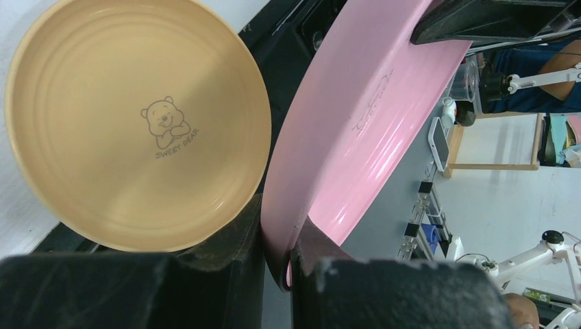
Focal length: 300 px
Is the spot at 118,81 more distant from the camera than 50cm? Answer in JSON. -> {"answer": false}
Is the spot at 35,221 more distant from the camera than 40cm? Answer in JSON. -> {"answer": false}
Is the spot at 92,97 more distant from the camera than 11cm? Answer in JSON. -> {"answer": true}
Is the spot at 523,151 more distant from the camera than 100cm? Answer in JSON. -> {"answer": true}
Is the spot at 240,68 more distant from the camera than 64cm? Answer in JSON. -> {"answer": false}
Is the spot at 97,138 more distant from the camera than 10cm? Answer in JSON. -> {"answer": true}
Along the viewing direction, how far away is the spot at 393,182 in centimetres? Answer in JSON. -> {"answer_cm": 60.1}
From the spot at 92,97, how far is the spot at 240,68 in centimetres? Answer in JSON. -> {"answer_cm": 12.5}
